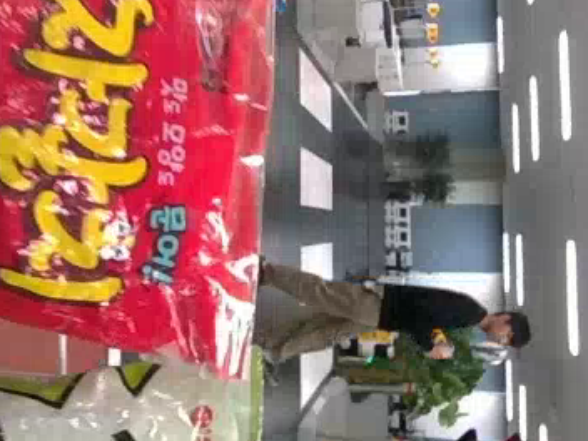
[INFO] camera-to-red bag located at (86, 122) distance: 232 mm.
[INFO] the surface at (177, 356) to the red bag located at (86, 122) straight line: 99 mm.
[INFO] the surface at (211, 136) distance from lens: 260 mm.
[INFO] estimated 3D distance, the surface at (251, 410) to the surface at (62, 324): 92 mm.
